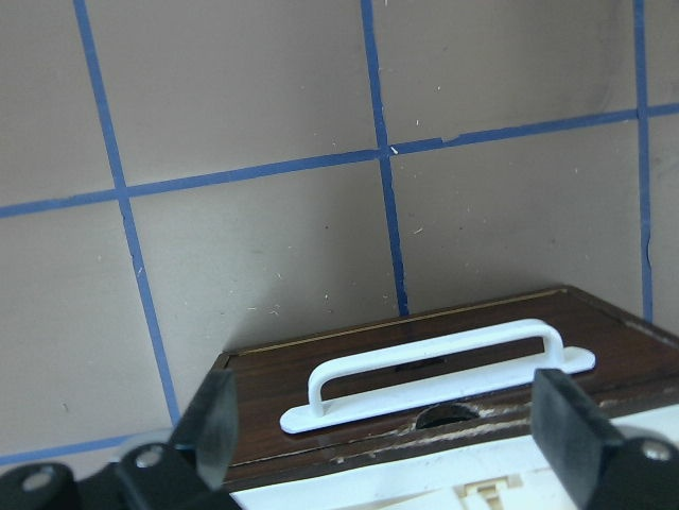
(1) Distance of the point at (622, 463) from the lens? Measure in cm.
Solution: approximately 9.2 cm
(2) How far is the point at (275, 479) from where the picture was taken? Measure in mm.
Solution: approximately 274 mm
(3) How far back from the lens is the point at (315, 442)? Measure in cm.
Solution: approximately 30.0 cm
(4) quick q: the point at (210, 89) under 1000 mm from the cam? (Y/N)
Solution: Y
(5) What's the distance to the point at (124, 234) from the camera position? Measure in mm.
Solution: approximately 455 mm
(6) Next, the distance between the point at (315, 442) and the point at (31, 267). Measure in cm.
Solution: approximately 33.0 cm
